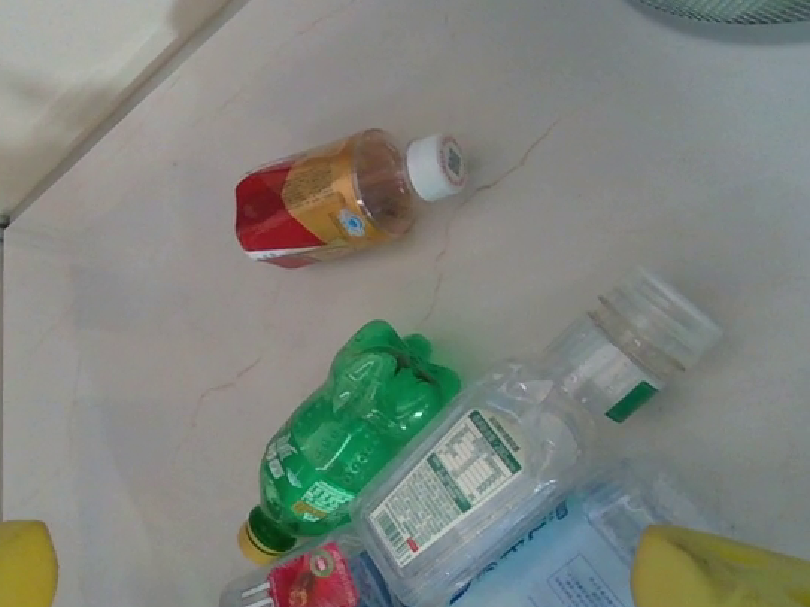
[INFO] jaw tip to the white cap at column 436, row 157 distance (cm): 22
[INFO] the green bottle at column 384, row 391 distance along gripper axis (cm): 16
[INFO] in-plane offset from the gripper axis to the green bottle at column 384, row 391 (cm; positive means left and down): [-2, 7]
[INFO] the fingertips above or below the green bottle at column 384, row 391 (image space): below
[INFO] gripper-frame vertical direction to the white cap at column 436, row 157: up
